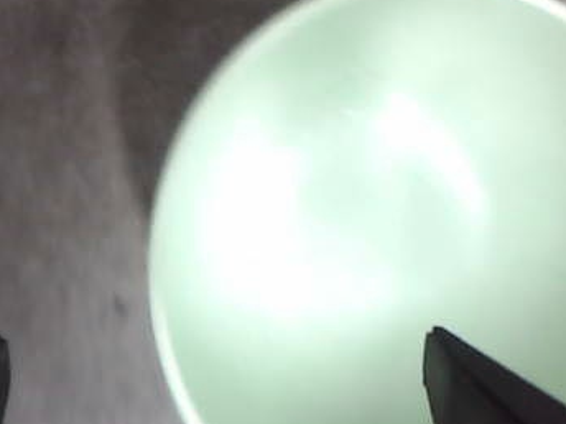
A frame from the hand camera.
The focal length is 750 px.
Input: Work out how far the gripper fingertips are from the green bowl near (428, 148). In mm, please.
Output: 120
